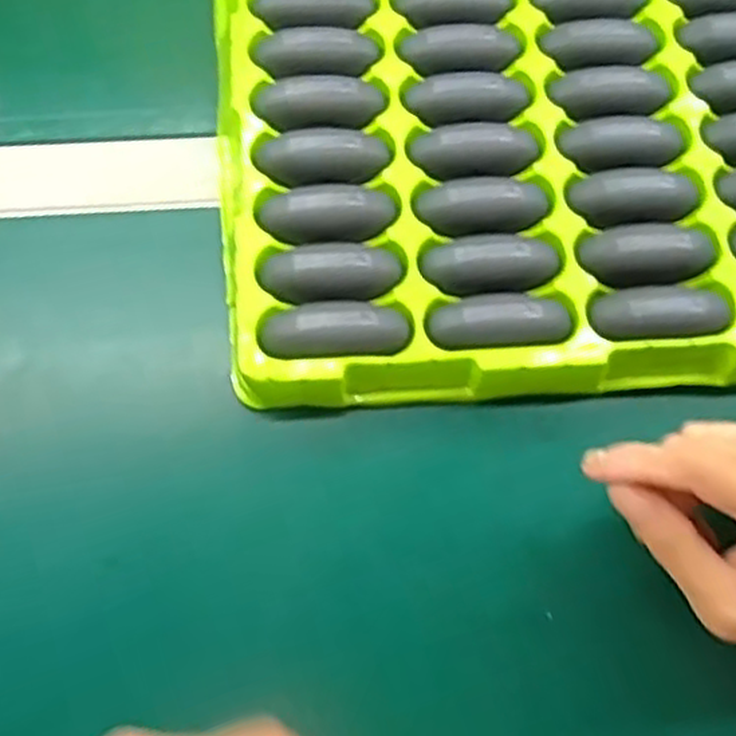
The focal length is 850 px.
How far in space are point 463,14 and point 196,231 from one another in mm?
184

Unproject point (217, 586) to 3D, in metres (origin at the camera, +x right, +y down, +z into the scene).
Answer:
(-0.067, 0.096, 0.397)

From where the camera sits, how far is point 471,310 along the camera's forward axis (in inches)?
15.32

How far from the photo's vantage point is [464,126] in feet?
1.370

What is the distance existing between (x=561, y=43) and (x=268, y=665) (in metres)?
0.338

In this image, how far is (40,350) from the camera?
1.337 feet

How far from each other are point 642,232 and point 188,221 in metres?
0.224

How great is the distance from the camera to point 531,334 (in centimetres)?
38.7

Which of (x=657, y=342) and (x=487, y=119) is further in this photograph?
(x=487, y=119)

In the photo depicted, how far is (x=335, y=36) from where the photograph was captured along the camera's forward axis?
1.407 ft

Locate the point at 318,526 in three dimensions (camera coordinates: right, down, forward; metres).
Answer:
(-0.022, 0.070, 0.404)

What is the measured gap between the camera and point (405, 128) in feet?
1.378

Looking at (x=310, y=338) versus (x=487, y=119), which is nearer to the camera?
(x=310, y=338)

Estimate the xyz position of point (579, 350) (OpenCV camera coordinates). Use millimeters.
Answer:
(97, -10, 388)

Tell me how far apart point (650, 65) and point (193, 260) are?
0.261m

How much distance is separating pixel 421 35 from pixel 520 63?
0.178 ft

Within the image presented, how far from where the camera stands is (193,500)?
402 mm

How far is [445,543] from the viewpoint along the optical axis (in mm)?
399

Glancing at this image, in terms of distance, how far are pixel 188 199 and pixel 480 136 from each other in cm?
15.2

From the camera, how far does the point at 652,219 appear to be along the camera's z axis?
1.339ft
